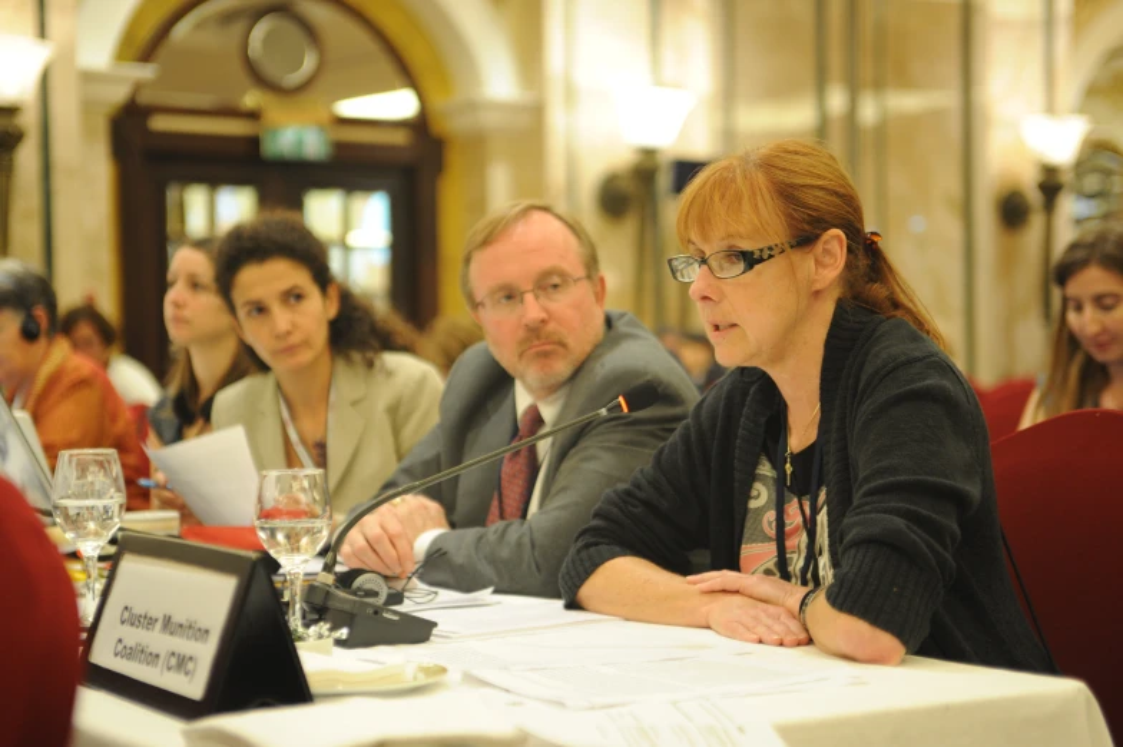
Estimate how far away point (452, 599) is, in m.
4.304
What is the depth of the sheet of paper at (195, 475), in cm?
535.5
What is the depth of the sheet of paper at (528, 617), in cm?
383.5
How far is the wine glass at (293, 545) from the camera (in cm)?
343.7
